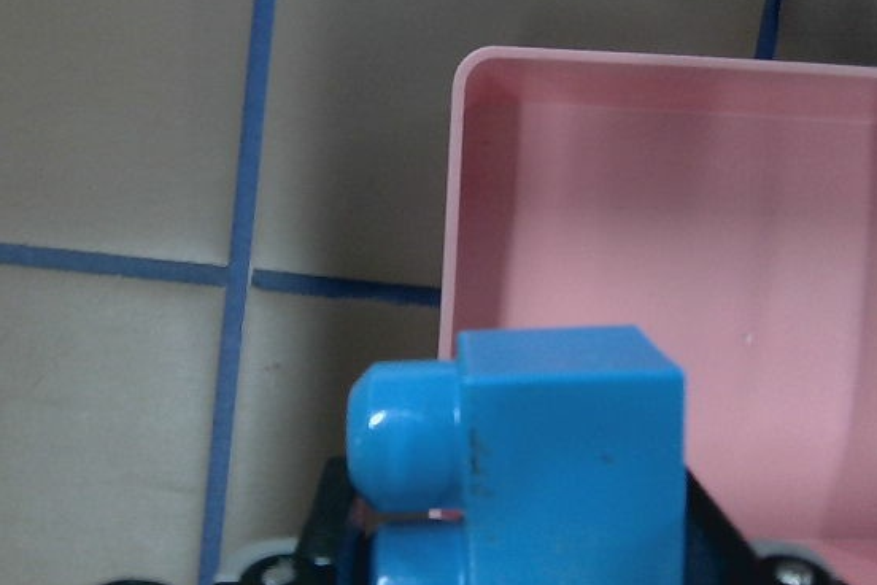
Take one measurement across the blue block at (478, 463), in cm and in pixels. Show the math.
Physical size ≈ 6.1 cm
Edges: (347, 463), (683, 463)
Size in the image = 683 − 347 = 336 px
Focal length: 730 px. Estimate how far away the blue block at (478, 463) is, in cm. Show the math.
Distance = focal length × physical size / size in the image = 730 × 6.1 / 336 = 13.3 cm
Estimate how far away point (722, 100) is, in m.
0.32
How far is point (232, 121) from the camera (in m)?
0.34
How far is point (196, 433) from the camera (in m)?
0.35
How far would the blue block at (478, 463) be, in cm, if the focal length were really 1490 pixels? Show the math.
Distance = focal length × physical size / size in the image = 1490 × 6.1 / 336 = 27.1 cm
